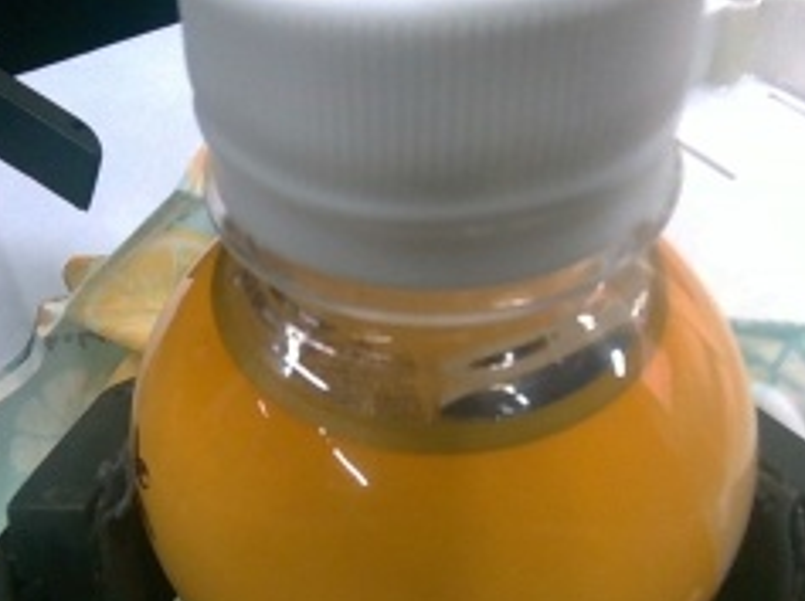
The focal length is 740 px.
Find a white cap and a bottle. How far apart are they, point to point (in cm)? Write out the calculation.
White cap: pixel (439, 106), depth ≈ 4.4 cm
Bottle: pixel (443, 412), depth ≈ 5.8 cm
Offset in the image plane ≈ 1.9 cm
Depth offset = 5.8 - 4.4 = 1.4 cm
Total distance = sqrt(offset in the image plane^2 + depth offset^2) = sqrt(1.9^2 + 1.4^2) = 2.4 cm
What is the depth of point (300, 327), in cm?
6.0
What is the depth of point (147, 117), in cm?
36.5
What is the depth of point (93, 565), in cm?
7.0
